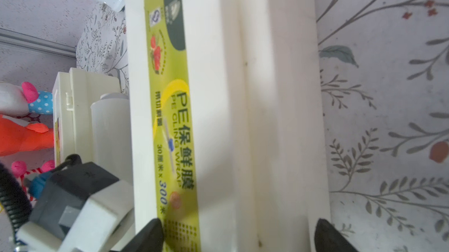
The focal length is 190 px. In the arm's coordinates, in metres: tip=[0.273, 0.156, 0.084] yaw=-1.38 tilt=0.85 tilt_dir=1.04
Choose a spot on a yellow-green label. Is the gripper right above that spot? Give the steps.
Yellow-green label: pixel (171, 110)
Going straight down, the gripper lands at: (240, 232)
Error right in the image ~ -0.028 m
Error up in the image ~ 0.056 m
Image right, in the arm's axes = (cos(yaw), sin(yaw)) = (cos(-1.38), sin(-1.38)) = (0.190, -0.982)
Image up, in the arm's axes = (-sin(yaw), cos(yaw)) = (0.982, 0.190)
Move = error right * image right + error up * image up = -0.028 * (0.190, -0.982) + 0.056 * (0.982, 0.190) = (0.050, 0.038) m
New position = tip + move = (0.273, 0.156) + (0.050, 0.038) = (0.323, 0.194) m
Length of the move = sqrt(0.050**2 + 0.038**2) = 0.063 m
Lined up (within 0.02 m)? 0.063 >= 0.02, so no
